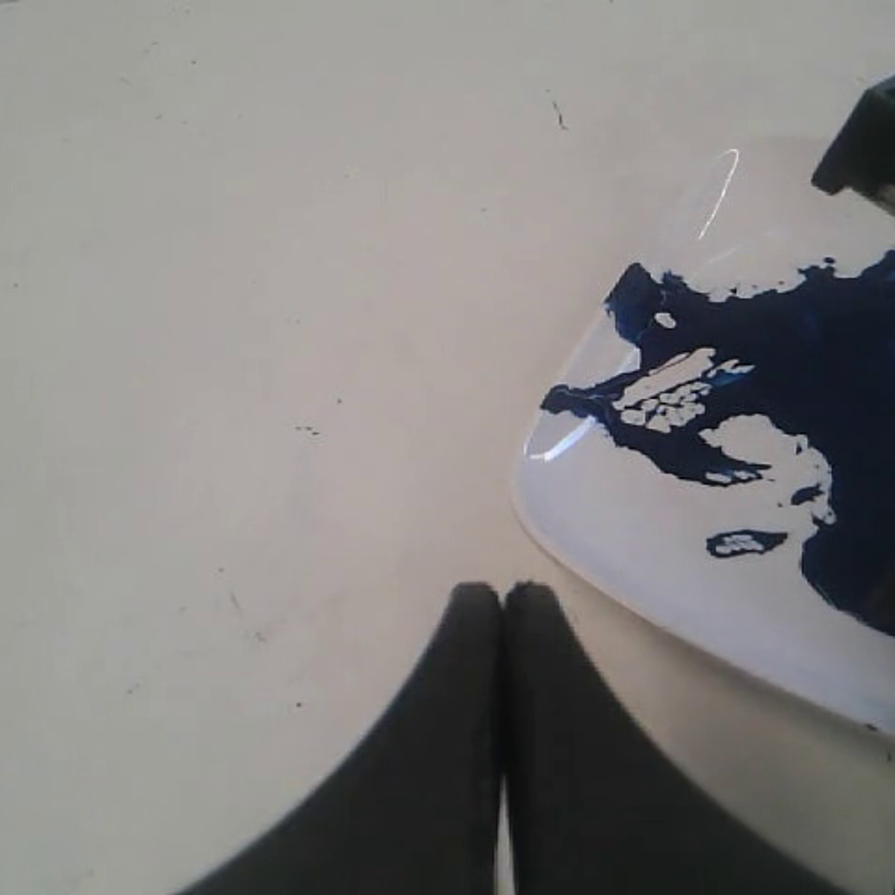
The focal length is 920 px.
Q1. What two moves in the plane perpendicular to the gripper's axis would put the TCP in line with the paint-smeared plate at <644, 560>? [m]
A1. It's 0.04 m to the right and 0.06 m down.

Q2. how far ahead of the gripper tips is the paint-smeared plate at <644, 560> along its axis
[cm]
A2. About 14 cm along the axis.

